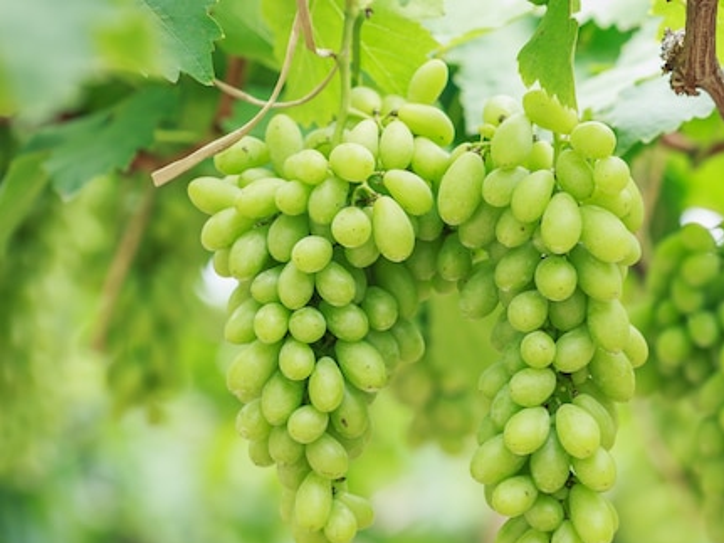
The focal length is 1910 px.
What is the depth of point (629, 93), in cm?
92.7
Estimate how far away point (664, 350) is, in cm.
97.2
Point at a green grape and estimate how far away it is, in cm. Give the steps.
Location: (461, 189)
Opposite edges: (449, 222), (474, 152)
Size in pixels = sqrt((474 - 449)**2 + (222 - 152)**2) = 74 px
Physical size ~ 3.0 cm
Depth = focal length * physical size / size in pixels = 1910 * 3.0 / 74 = 77.4 cm
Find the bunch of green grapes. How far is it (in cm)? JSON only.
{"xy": [548, 337], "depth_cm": 75.5}
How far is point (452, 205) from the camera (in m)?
0.758
